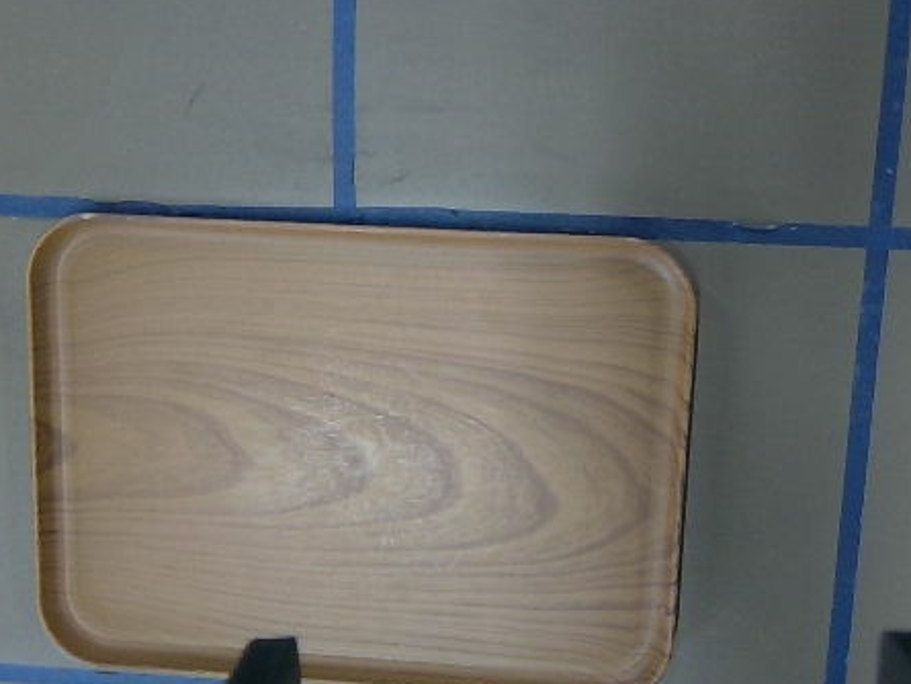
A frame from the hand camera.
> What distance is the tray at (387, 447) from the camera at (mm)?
457 mm or so.
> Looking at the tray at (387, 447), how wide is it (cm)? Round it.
I'd put it at 32 cm.
